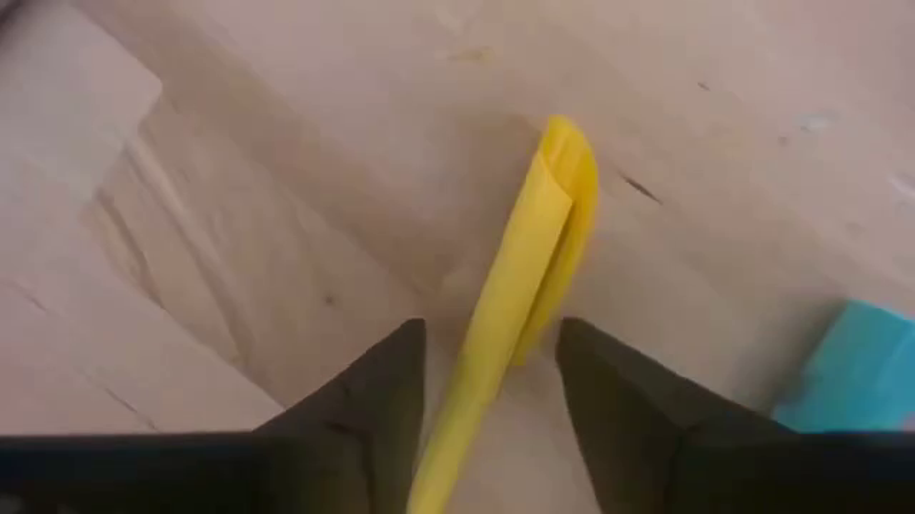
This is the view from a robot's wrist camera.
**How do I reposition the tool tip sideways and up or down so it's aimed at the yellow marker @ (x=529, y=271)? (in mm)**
right 4, up 22

